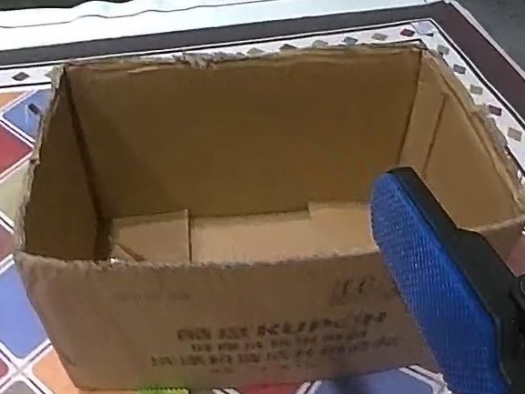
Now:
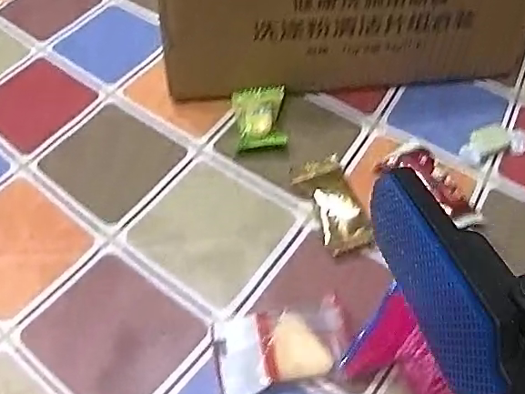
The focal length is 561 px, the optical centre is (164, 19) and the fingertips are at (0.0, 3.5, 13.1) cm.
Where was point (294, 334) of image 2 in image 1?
out of view
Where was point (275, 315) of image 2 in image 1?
out of view
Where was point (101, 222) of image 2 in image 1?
out of view
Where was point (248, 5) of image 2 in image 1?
[142, 347]
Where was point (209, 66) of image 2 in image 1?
[108, 377]
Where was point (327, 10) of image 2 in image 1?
[228, 350]
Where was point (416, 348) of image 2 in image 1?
out of view
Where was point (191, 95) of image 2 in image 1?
[95, 387]
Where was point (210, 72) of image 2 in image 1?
[110, 379]
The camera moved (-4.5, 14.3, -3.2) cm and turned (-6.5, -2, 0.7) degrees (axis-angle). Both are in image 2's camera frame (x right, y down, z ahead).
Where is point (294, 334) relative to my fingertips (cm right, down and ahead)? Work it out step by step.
In image 1: out of view, so can't triangulate
Depth by eye: about 21.1 cm
Right of the camera: about 5.7 cm
Down from the camera: about 13.6 cm
From the fingertips = (right, down, depth) - fingertips = (5.7, 13.6, 21.1) - (0.0, 3.5, 13.1) = (5.7, 10.1, 8.0) cm
Would closing now pinch that exact spot? no
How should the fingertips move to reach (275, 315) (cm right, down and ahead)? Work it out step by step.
In image 1: out of view, so can't triangulate
Depth by eye: about 22.2 cm
Right of the camera: about 5.0 cm
Down from the camera: about 13.2 cm
From the fingertips = (right, down, depth) - fingertips = (5.0, 13.2, 22.2) - (0.0, 3.5, 13.1) = (5.0, 9.7, 9.1) cm
Would closing now pinch that exact spot? no
